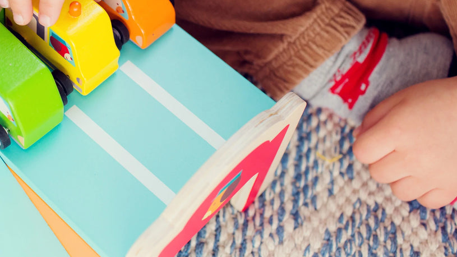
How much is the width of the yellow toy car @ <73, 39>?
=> 0.039 m
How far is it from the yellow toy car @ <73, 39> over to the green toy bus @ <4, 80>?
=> 0.042 m
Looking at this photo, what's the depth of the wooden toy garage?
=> 0.468 m
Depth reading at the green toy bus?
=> 0.459 m
